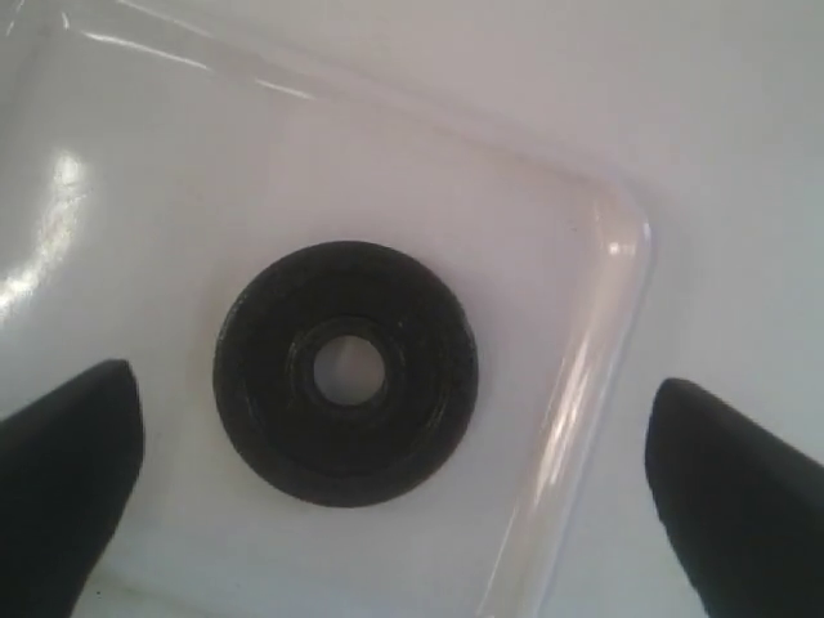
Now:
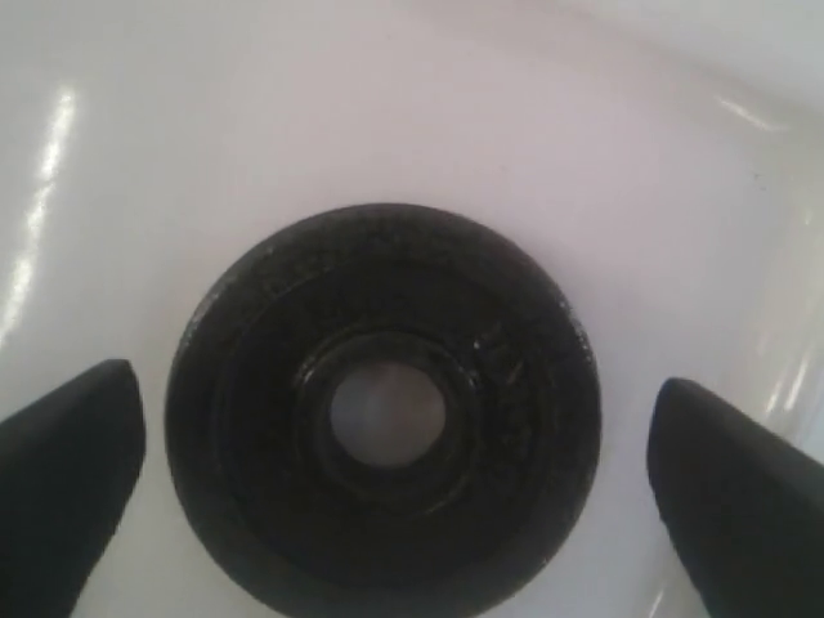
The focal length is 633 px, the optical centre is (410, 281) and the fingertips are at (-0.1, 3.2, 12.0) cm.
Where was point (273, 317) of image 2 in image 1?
[283, 310]
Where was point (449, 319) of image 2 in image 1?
[388, 312]
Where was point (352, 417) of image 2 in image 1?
[327, 371]
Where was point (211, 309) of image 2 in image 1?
[242, 304]
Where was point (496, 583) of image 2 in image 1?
[415, 470]
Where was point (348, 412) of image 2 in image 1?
[324, 367]
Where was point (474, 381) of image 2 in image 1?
[400, 347]
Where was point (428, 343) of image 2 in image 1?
[371, 323]
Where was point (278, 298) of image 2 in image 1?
[282, 296]
